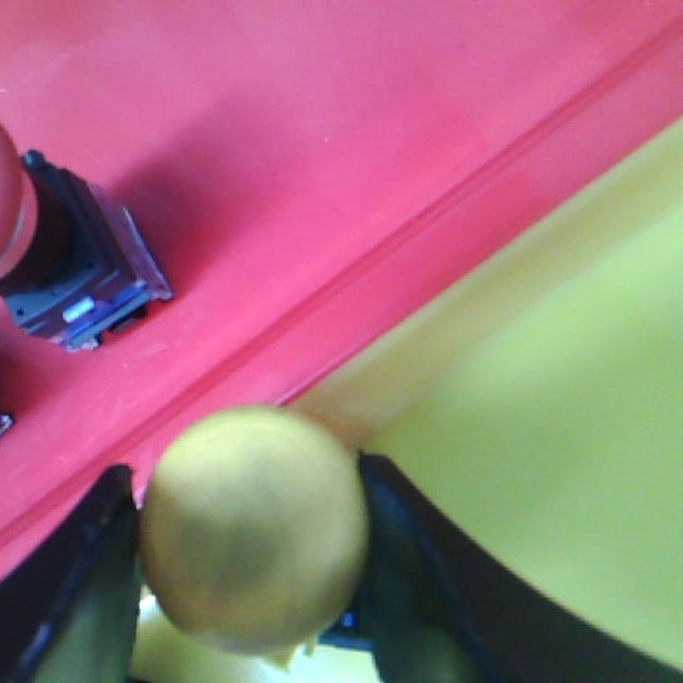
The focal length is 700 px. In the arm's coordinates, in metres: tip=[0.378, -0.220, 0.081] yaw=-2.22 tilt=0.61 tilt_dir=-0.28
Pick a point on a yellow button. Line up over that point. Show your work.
Yellow button: pixel (252, 527)
Spot straight below the gripper: (258, 517)
Error right in the image: about 0.004 m
Error up in the image: about 0.000 m
Image right, in the arm's axes = (cos(yaw), sin(yaw)) = (cos(-2.22), sin(-2.22)) = (-0.605, -0.797)
Image up, in the arm's axes = (-sin(yaw), cos(yaw)) = (0.797, -0.605)
Move = error right * image right + error up * image up = 0.004 * (-0.605, -0.797) + 0.000 * (0.797, -0.605) = (-0.002, -0.003) m
Goal = tip + move = (0.378, -0.220) + (-0.002, -0.003) = (0.376, -0.223) m
Distance to move = sqrt((-0.002)^2 + (-0.003)^2) = 0.004 m
Lined up already (within 0.02 m)? 0.004 < 0.02, so yes
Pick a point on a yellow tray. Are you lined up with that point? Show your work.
Yellow tray: pixel (559, 397)
Spot straight below the gripper: (258, 517)
Error right in the image: about 0.059 m
Error up in the image: about 0.023 m
Image right, in the arm's axes = (cos(yaw), sin(yaw)) = (cos(-2.22), sin(-2.22)) = (-0.605, -0.797)
Image up, in the arm's axes = (-sin(yaw), cos(yaw)) = (0.797, -0.605)
Move = error right * image right + error up * image up = 0.059 * (-0.605, -0.797) + 0.023 * (0.797, -0.605) = (-0.017, -0.061) m
Goal = tip + move = (0.378, -0.220) + (-0.017, -0.061) = (0.361, -0.281) m
Distance to move = sqrt((-0.017)^2 + (-0.061)^2) = 0.063 m
Lined up (within 0.02 m)? 0.063 >= 0.02, so no
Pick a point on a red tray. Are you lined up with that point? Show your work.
Red tray: pixel (216, 143)
Spot straight below the gripper: (258, 517)
Error right in the image: about -0.024 m
Error up in the image: about 0.100 m
Image right, in the arm's axes = (cos(yaw), sin(yaw)) = (cos(-2.22), sin(-2.22)) = (-0.605, -0.797)
Image up, in the arm's axes = (-sin(yaw), cos(yaw)) = (0.797, -0.605)
Move = error right * image right + error up * image up = -0.024 * (-0.605, -0.797) + 0.100 * (0.797, -0.605) = (0.094, -0.041) m
Goal = tip + move = (0.378, -0.220) + (0.094, -0.041) = (0.472, -0.261) m
Distance to move = sqrt(0.094^2 + (-0.041)^2) = 0.103 m
Lined up (within 0.02 m)? 0.103 >= 0.02, so no
